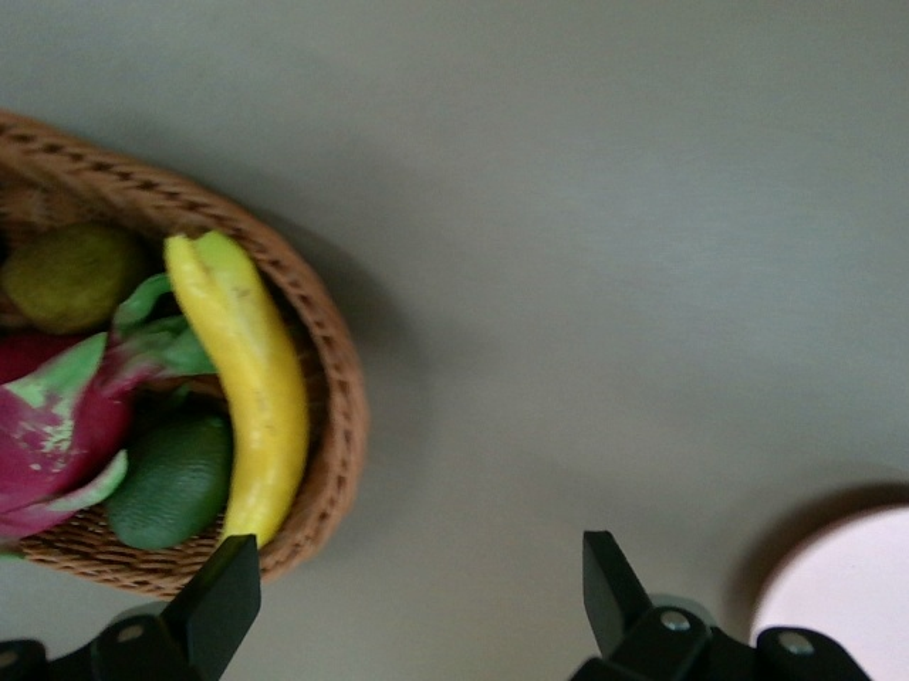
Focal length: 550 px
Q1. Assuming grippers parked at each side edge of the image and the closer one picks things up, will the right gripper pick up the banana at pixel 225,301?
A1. No

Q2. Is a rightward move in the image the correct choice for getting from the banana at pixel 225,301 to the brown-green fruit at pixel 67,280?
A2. No

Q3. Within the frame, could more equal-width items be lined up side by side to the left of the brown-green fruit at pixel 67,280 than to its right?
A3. No

